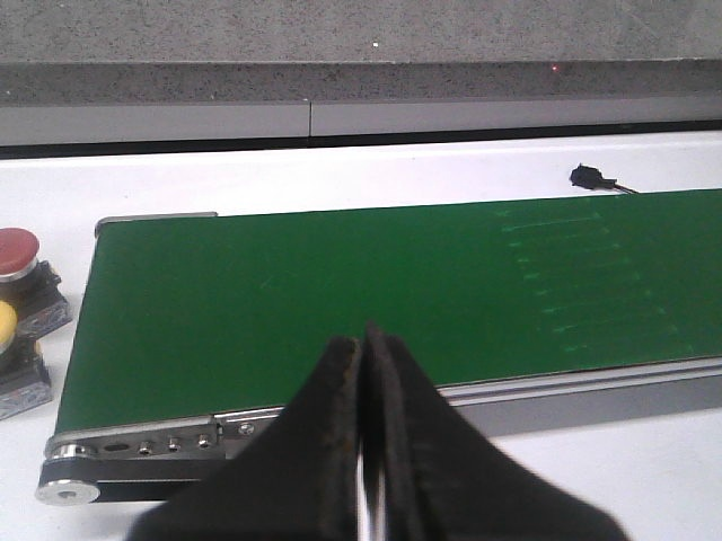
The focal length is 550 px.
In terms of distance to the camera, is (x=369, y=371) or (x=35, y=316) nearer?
(x=369, y=371)

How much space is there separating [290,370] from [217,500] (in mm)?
252

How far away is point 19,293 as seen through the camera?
0.358 meters

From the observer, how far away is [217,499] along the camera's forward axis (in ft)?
0.199

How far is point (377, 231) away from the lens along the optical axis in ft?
1.276

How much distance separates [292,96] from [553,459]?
1.209 feet

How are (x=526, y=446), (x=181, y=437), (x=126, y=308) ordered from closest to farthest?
1. (x=181, y=437)
2. (x=126, y=308)
3. (x=526, y=446)

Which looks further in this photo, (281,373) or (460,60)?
(460,60)

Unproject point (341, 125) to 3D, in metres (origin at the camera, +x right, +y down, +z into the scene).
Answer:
(-0.021, -0.121, 0.557)

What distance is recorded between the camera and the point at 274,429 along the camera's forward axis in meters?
0.078

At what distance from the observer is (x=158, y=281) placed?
1.128ft

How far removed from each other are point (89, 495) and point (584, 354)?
0.276 meters

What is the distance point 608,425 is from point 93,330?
330 millimetres

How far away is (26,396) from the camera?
34.3 centimetres

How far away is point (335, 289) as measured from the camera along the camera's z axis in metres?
0.350

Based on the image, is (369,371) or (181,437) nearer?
(369,371)

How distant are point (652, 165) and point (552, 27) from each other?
17.8 cm

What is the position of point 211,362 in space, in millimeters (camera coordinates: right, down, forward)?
(-83, 65, 307)

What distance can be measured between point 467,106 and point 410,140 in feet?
0.221

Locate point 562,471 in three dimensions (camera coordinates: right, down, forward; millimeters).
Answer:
(126, 142, 349)

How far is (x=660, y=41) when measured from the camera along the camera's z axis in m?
0.576

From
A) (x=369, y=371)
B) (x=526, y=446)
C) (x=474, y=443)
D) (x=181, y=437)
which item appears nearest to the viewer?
(x=474, y=443)

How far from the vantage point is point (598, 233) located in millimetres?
402
